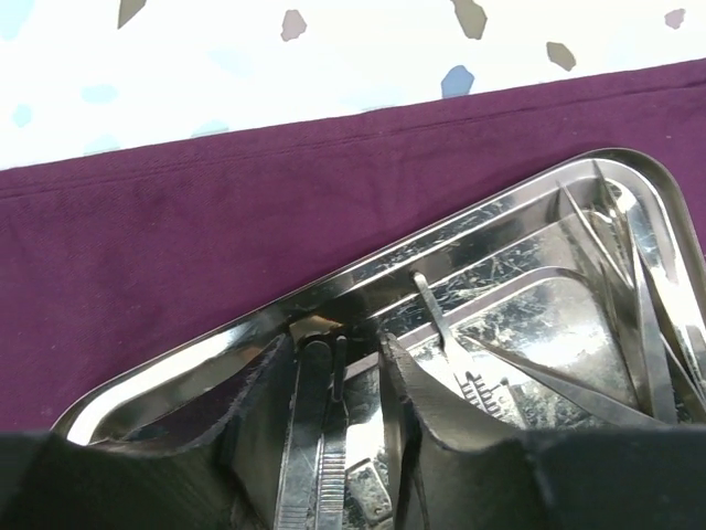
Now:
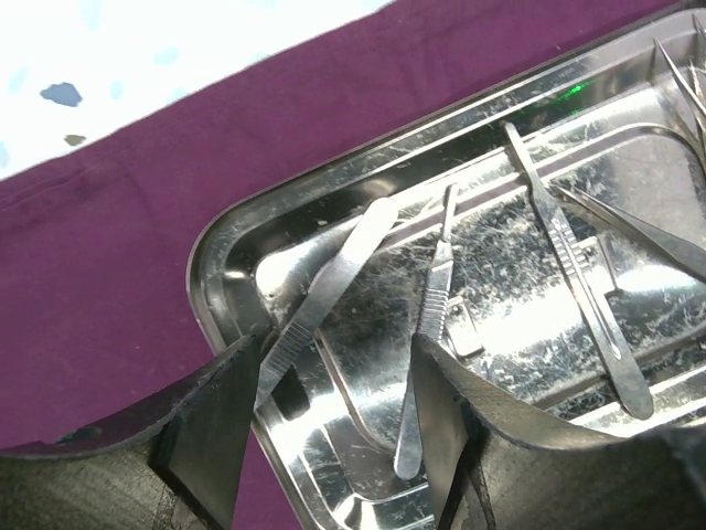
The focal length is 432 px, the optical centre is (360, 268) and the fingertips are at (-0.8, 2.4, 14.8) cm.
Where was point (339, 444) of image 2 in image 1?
out of view
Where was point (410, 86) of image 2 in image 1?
[376, 204]
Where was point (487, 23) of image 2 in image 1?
[467, 157]
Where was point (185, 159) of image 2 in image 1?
[94, 225]
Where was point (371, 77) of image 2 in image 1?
[336, 185]
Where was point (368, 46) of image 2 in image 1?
[341, 151]
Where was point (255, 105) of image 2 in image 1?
[196, 182]
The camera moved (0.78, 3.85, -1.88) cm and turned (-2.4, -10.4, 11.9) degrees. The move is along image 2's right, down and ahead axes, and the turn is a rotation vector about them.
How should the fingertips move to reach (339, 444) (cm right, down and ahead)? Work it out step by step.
Same point in image 1: out of view, so can't triangulate
Depth by eye ≈ 18.3 cm
Right of the camera = (x − centre x) × depth ÷ focal length = (339 − 360) × 18.3 ÷ 432 = -0.9 cm
Down from the camera = (y − centre y) × depth ÷ focal length = (444 − 268) × 18.3 ÷ 432 = 7.5 cm
Offset = (right, down, depth) − fingertips = (-0.9, 7.5, 18.3) − (-0.8, 2.4, 14.8) = (-0.1, 5.1, 3.5) cm
Between the fingers? no
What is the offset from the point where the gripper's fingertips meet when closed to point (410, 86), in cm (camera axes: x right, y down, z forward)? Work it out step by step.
Same point in image 1: (376, 204)
Lens distortion: small
Corrected for the turn = (376, 204) rotated by (2.4, 10.4, -11.9) degrees = (440, 174)
Parallax in y = 174 − 86 = 88 px
Pixels from centre = 174 − 268 = -94 px
Depth = (focal length × move down − pixels from centre × move ahead) ÷ parallax = (432 × 3.85 − (-94) × (-1.88)) ÷ 88 = (1663.2 − 176.72) ÷ 88 = 1486.48 ÷ 88 = 16.9 cm
Right of the camera = (x − centre x) × depth ÷ focal length = (410 − 360) × 16.9 ÷ 432 = 2.0 cm
Down from the camera = (y − centre y) × depth ÷ focal length = (86 − 268) × 16.9 ÷ 432 = -7.1 cm
Offset = (right, down, depth) − fingertips = (2.0, -7.1, 16.9) − (-0.8, 2.4, 14.8) = (2.8, -9.5, 2.1) cm
Between the fingers? no
